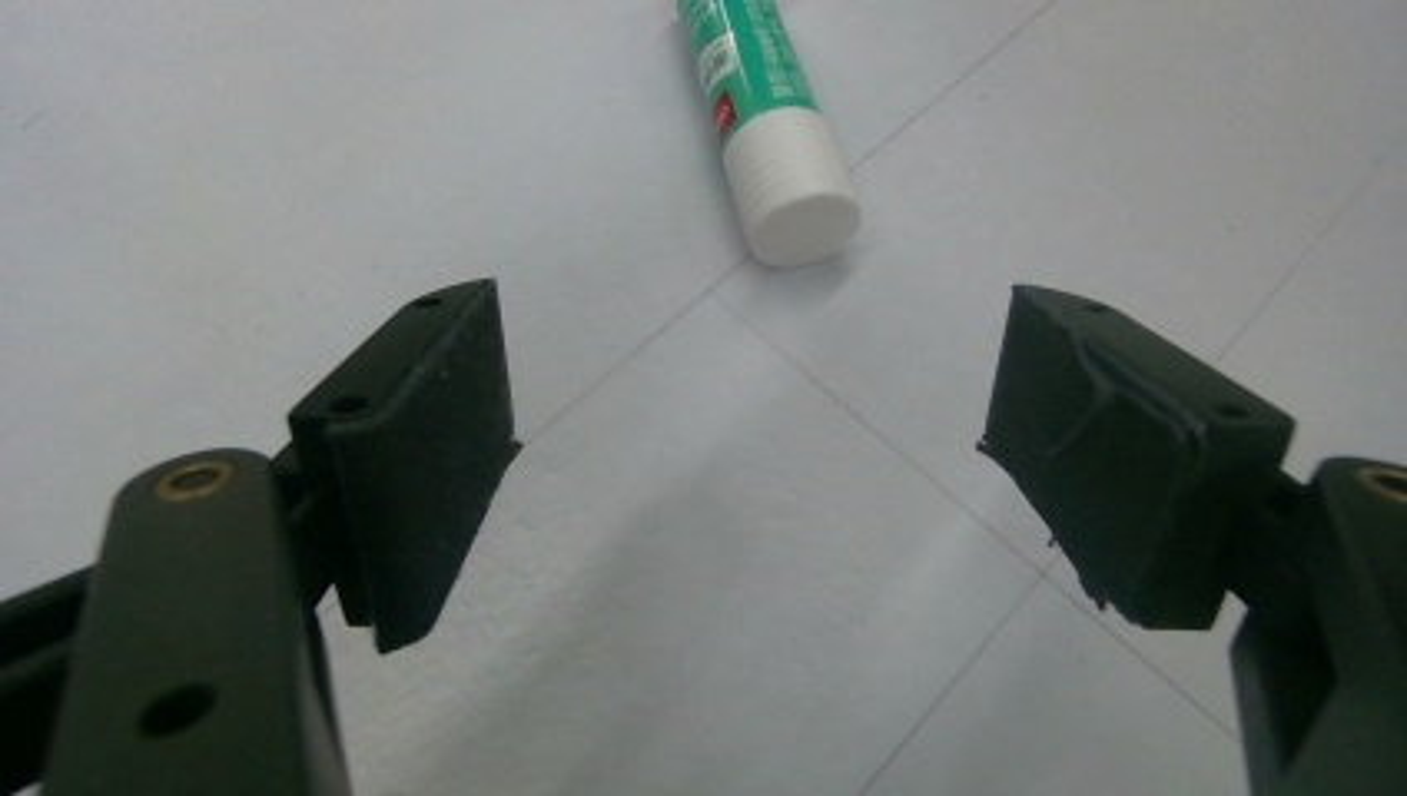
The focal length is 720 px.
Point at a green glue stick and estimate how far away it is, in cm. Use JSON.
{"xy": [764, 114], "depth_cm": 15.9}
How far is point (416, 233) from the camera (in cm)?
17.9
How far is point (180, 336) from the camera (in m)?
0.169
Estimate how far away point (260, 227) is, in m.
0.182
